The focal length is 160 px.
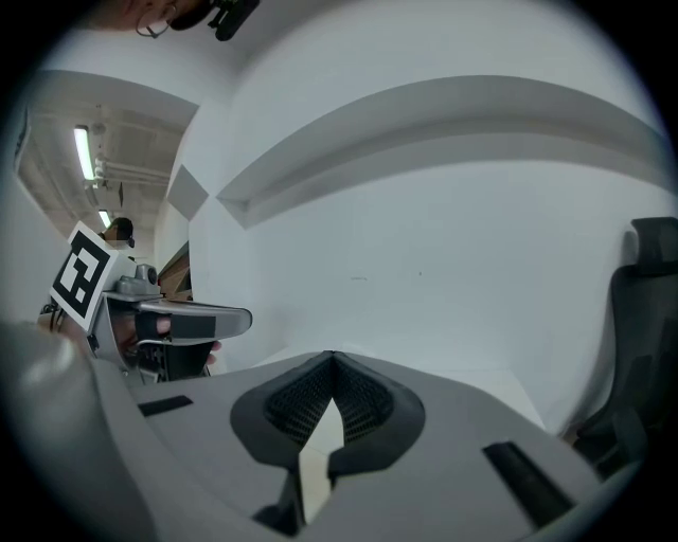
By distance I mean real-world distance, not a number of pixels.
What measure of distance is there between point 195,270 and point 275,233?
0.537 m

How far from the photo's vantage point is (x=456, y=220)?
341 mm

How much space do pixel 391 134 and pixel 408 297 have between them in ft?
1.623

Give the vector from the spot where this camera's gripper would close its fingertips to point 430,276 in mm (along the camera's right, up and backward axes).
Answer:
(243, 39, -272)

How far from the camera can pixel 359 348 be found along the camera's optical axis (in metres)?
0.478

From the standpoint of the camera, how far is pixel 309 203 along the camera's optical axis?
0.539 meters

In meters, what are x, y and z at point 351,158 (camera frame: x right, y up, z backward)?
(0.040, 0.370, -0.458)

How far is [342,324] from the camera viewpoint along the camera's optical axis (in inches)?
19.80

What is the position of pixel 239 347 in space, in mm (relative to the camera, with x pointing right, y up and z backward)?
(-474, -368, -655)

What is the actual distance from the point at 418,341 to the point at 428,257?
230mm

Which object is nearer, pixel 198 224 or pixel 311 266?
pixel 311 266

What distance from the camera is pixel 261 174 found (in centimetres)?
53.3

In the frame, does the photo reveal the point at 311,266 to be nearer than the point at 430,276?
No

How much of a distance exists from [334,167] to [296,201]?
0.189m

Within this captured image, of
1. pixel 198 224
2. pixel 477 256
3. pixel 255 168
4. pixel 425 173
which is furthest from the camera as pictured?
pixel 198 224

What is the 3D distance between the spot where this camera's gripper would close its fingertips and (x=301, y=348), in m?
0.569

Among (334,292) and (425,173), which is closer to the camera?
(425,173)

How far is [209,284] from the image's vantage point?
585 mm

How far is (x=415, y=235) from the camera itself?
39.1 centimetres

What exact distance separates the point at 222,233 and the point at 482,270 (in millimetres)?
971

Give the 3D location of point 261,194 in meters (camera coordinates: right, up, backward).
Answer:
(-0.366, 0.364, -0.669)

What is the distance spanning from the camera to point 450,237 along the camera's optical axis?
351 millimetres

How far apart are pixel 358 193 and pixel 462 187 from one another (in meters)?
0.291

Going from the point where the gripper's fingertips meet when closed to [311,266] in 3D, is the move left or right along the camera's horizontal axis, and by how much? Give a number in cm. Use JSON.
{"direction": "left", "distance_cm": 8.6}

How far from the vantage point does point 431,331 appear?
38.0 centimetres

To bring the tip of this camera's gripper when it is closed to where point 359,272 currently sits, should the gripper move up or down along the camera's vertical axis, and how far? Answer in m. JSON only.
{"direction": "up", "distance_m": 0.049}

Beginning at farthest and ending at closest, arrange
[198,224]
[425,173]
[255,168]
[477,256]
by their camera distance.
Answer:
[198,224] > [255,168] > [425,173] > [477,256]
